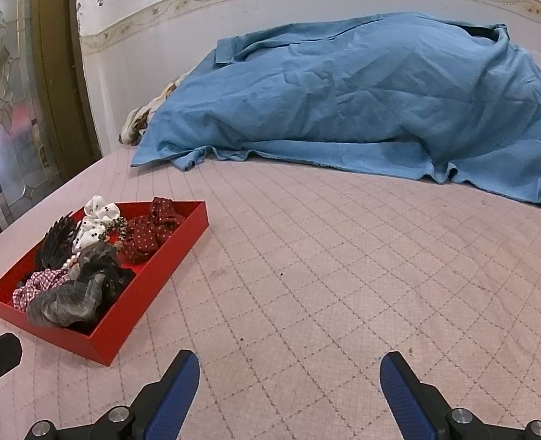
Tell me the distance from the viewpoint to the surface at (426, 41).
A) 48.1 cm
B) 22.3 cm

A) 48.1 cm

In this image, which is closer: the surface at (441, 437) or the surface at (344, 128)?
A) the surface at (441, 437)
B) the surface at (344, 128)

A) the surface at (441, 437)

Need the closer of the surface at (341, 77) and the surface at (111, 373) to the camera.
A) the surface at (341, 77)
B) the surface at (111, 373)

B) the surface at (111, 373)

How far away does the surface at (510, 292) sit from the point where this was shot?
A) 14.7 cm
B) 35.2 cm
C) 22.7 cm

C) 22.7 cm

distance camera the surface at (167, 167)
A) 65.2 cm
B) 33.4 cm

A) 65.2 cm

